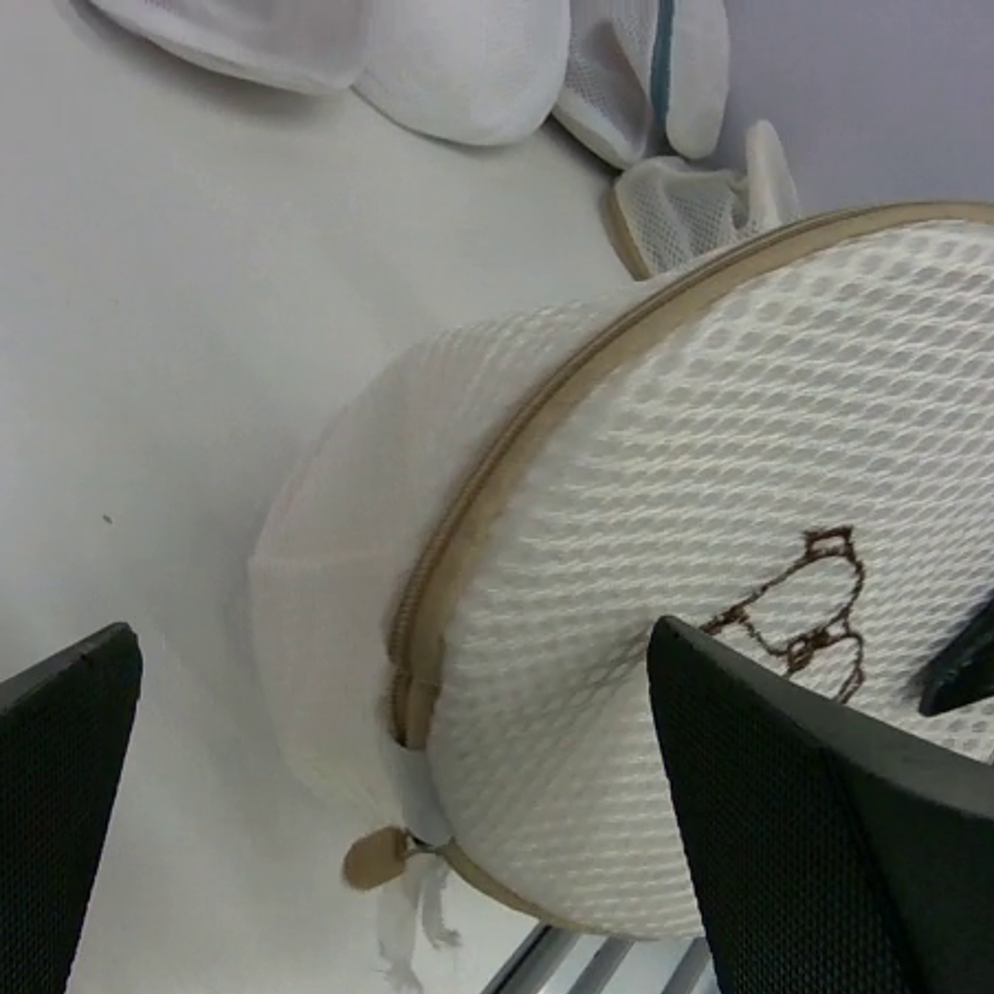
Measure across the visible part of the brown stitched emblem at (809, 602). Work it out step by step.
Actual size ≈ 2.7 cm
Endpoints: (780, 659), (850, 527)
Apparent size = √((850 − 780)² + (659 − 527)²) = 149 px
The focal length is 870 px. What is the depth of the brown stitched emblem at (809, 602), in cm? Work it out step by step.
Distance from the camera = focal length × actual size / apparent size = 870 × 2.7 / 149 = 15.8 cm
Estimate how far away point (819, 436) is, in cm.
13.8
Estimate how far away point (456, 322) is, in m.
0.47
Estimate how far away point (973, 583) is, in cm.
16.9
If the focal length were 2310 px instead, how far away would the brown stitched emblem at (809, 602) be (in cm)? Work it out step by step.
Distance from the camera = focal length × actual size / apparent size = 2310 × 2.7 / 149 = 41.9 cm
